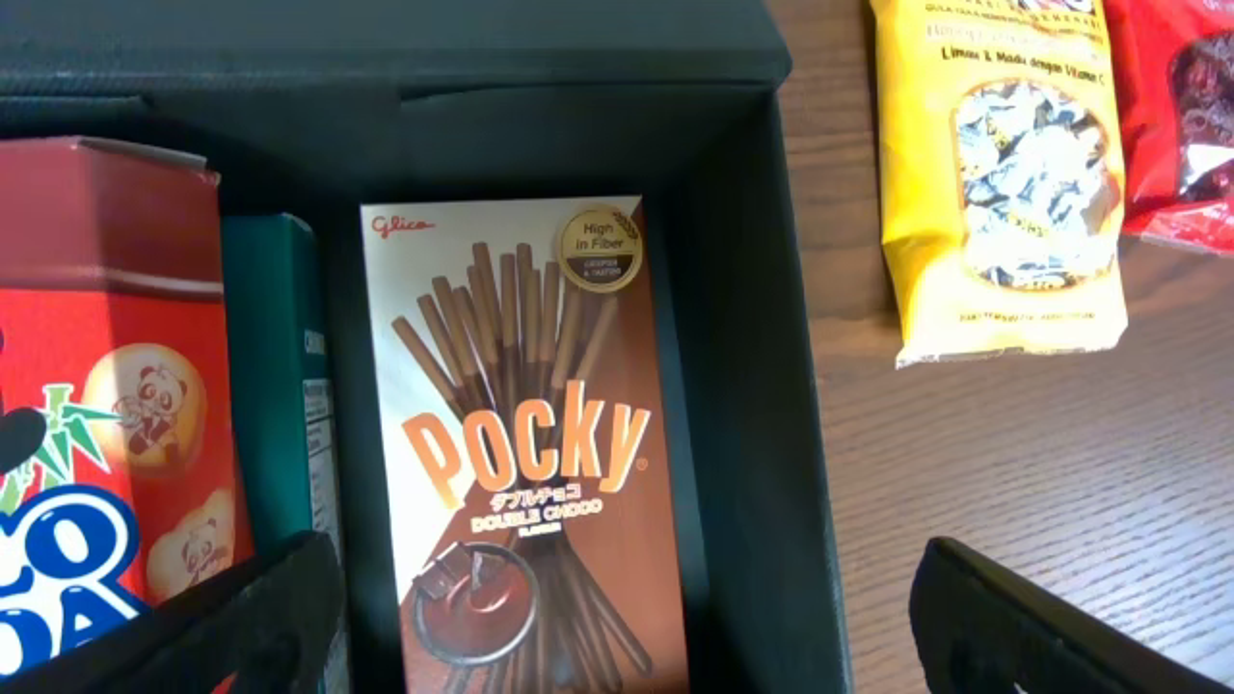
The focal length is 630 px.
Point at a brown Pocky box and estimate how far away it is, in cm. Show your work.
Location: (521, 455)
Edge pixels: (385, 460), (664, 434)
Size in pixels = √((664 - 385)² + (460 - 434)²) = 280 px
True size ≈ 7.5 cm
Depth = focal length × true size / size in pixels = 630 × 7.5 / 280 = 16.9 cm
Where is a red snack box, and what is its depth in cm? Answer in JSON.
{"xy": [108, 386], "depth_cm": 9.1}
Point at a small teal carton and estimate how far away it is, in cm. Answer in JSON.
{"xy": [270, 386], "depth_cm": 13.9}
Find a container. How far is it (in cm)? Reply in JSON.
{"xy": [743, 290], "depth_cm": 15.2}
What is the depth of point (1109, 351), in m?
0.26
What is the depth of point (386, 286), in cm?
16.2
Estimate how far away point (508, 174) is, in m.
0.16
